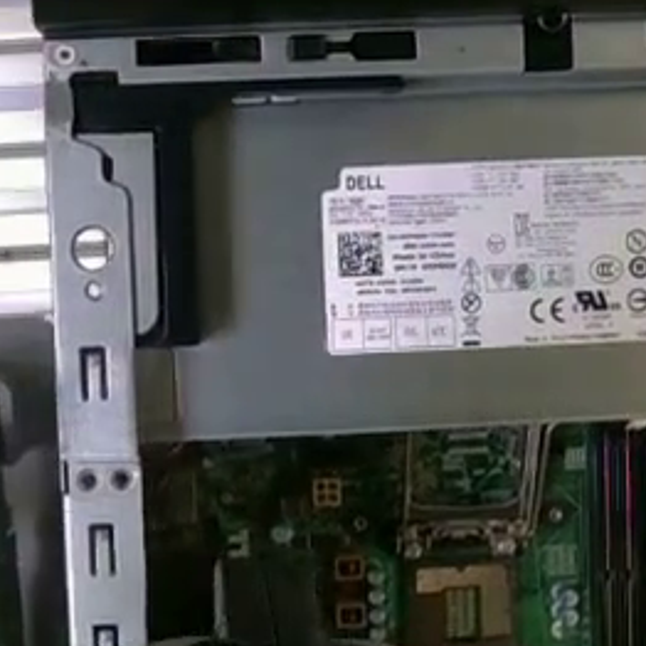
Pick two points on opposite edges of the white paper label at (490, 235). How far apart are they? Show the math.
Physical size ≈ 4.2 cm
Endpoints: (488, 164), (495, 346)
Apparent size = √((495 - 488)² + (346 - 164)²) = 182 px
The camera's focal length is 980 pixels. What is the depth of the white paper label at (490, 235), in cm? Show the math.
Distance = focal length × physical size / apparent size = 980 × 4.2 / 182 = 22.6 cm
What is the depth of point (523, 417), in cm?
22.5
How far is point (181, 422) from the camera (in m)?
0.22
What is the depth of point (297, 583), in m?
0.16
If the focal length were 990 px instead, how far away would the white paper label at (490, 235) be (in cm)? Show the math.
Distance = focal length × physical size / apparent size = 990 × 4.2 / 182 = 22.8 cm
